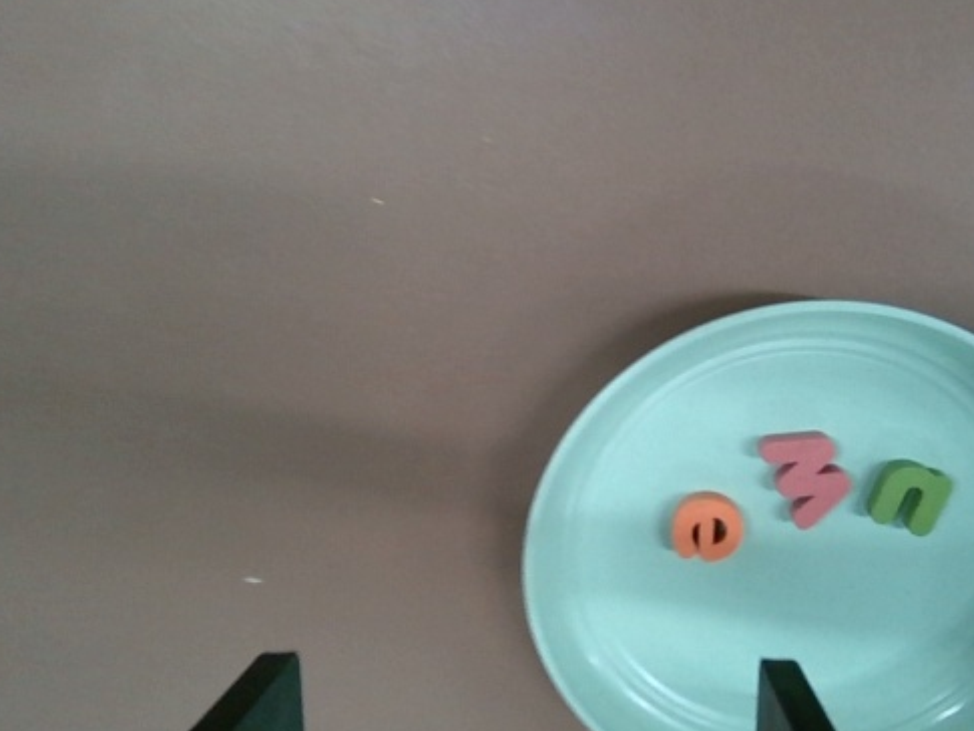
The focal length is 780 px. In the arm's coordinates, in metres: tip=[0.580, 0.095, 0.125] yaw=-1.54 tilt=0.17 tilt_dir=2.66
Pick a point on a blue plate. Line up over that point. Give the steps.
Blue plate: at (936, 641)
Where the gripper would land: (580, 480)
Offset right in the picture ≈ 0.133 m
Offset up in the picture ≈ -0.067 m
Picture right, in the arm's axes = (cos(yaw), sin(yaw)) = (cos(-1.54), sin(-1.54)) = (0.031, -1.000)
Picture up, in the arm's axes = (-sin(yaw), cos(yaw)) = (1.000, 0.031)
Move = offset right * picture right + offset up * picture up = 0.133 * (0.031, -1.000) + (-0.067) * (1.000, 0.031) = (-0.063, -0.135) m
Target = tip + move = (0.580, 0.095) + (-0.063, -0.135) = (0.517, -0.040) m
Length of the move = sqrt((-0.063)^2 + (-0.135)^2) = 0.149 m
Already lined up (within 0.02 m)? 0.149 >= 0.02, so no
